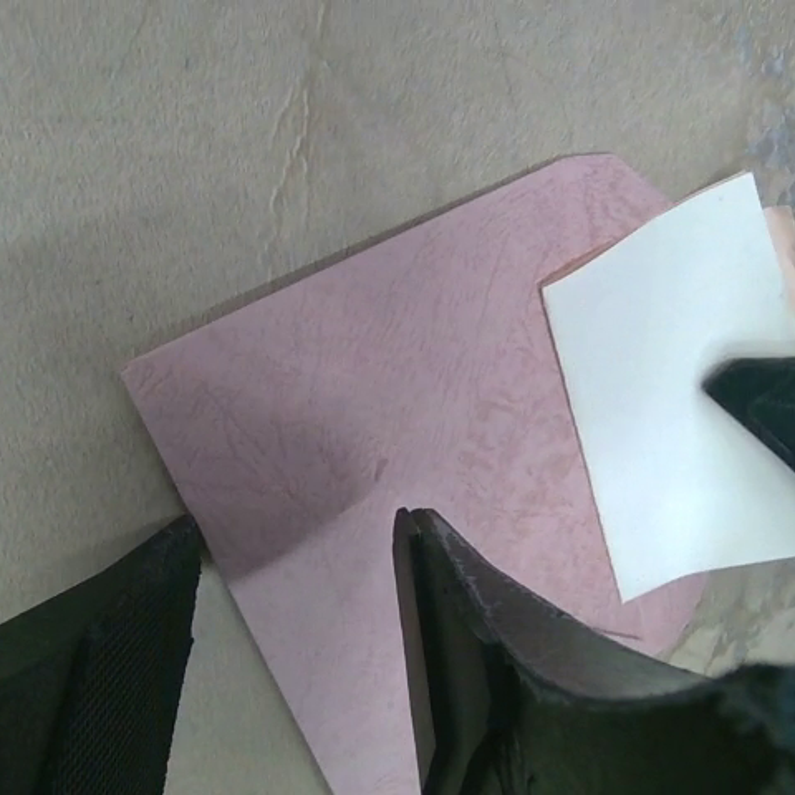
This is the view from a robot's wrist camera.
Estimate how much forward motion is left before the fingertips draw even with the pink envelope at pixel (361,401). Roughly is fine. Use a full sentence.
To be level with the pink envelope at pixel (361,401), the gripper must still advance 27 mm.

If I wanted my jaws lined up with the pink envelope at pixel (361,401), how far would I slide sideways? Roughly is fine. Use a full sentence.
Lining my fingers up with the pink envelope at pixel (361,401) takes a sideways move of 12 mm to the right.

